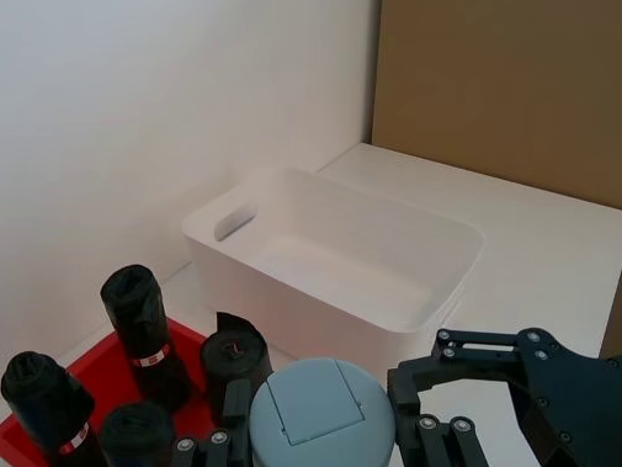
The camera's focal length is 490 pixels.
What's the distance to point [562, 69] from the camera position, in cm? Around 74.7 cm
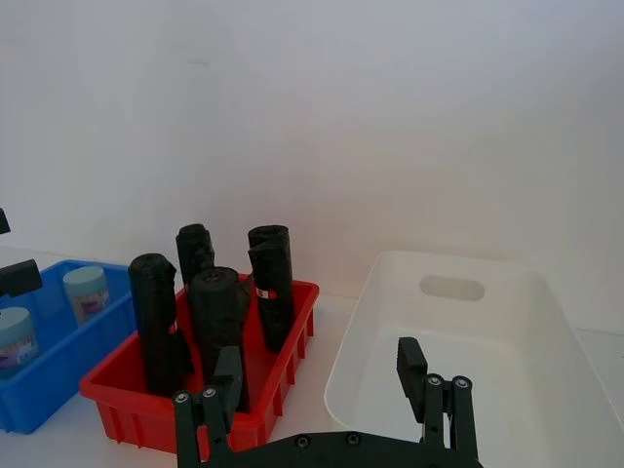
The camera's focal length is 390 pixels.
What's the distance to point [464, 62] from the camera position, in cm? Around 45.7 cm
